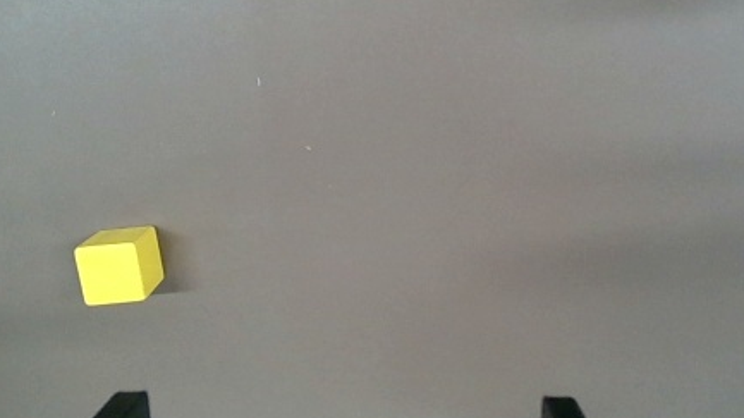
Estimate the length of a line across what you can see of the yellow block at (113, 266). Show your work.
True size ≈ 6.2 cm
Edge pixels: (80, 272), (160, 260)
Apparent size = √((160 − 80)² + (272 − 260)²) = 81 px
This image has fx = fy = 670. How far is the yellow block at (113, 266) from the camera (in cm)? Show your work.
Depth = focal length × true size / apparent size = 670 × 6.2 / 81 = 51.3 cm
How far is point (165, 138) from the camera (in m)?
0.551
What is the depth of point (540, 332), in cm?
58.5
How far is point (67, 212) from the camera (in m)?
0.564
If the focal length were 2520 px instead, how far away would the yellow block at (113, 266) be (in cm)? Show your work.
Depth = focal length × true size / apparent size = 2520 × 6.2 / 81 = 192.9 cm
